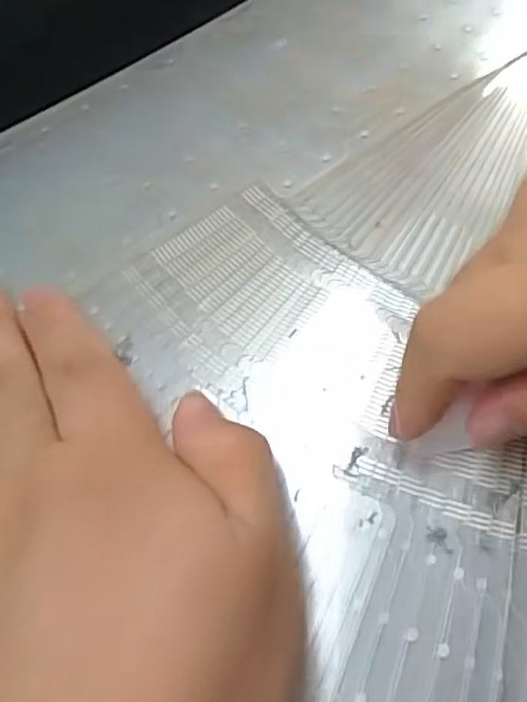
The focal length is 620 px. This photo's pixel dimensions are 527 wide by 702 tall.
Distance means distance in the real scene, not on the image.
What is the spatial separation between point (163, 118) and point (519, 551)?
206 mm

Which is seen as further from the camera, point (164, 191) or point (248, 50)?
point (248, 50)

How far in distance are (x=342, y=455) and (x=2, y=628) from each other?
9.0cm

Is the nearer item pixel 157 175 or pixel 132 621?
pixel 132 621

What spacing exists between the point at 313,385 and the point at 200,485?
4.9cm

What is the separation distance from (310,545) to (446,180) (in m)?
0.133

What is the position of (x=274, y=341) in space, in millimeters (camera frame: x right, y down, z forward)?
(6, -5, 207)

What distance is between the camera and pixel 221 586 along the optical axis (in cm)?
15.1

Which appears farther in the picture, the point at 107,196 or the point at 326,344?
the point at 107,196

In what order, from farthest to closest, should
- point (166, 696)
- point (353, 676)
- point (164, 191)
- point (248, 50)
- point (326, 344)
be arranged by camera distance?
point (248, 50) → point (164, 191) → point (326, 344) → point (353, 676) → point (166, 696)

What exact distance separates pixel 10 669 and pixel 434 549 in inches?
4.05

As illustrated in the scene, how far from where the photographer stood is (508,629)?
170 mm

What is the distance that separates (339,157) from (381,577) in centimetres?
14.4

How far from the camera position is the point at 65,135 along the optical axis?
0.263m

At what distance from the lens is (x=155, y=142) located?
0.824ft

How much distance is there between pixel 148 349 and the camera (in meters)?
0.214

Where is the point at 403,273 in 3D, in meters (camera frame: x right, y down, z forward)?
(0.050, -0.028, 0.209)

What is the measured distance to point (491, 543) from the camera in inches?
7.02

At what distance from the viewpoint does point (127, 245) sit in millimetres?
232

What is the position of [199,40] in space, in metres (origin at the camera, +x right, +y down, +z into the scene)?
(-0.028, -0.143, 0.272)

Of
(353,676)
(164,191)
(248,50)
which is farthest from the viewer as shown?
(248,50)

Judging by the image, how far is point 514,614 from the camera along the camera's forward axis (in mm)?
171

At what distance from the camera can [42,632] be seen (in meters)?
0.148
